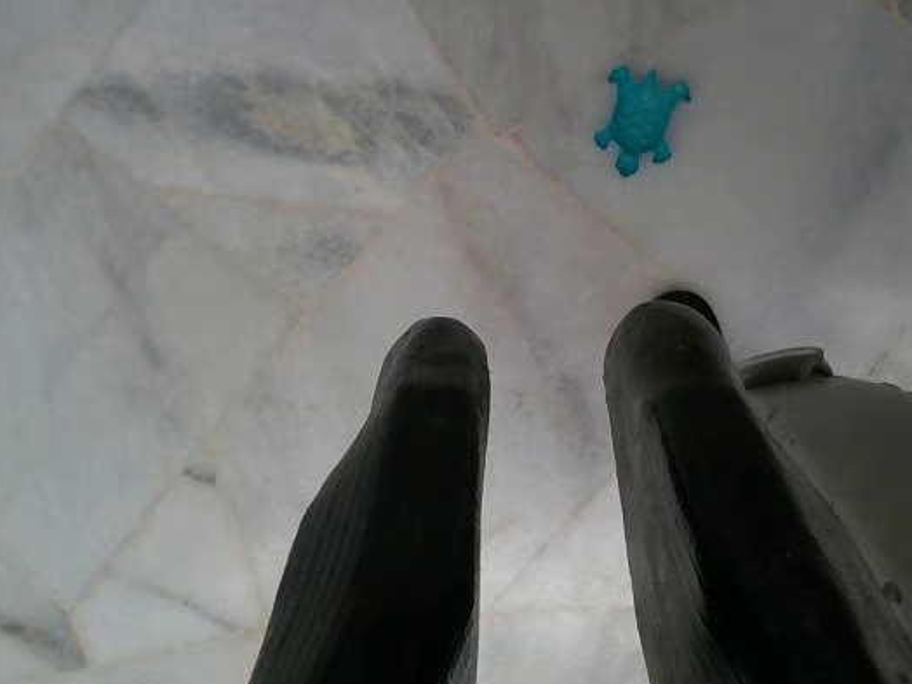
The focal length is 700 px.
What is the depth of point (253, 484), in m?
0.677
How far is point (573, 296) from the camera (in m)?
0.627
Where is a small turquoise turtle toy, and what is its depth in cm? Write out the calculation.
Pixel: (639, 117)
Opposite edges: (619, 173), (656, 73)
Size in the image = sqrt((656 - 619)^2 + (173 - 73)^2) = 107 px
Physical size ≈ 9.0 cm
Distance = focal length * physical size / size in the image = 700 * 9.0 / 107 = 58.9 cm
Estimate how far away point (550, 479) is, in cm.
63.8
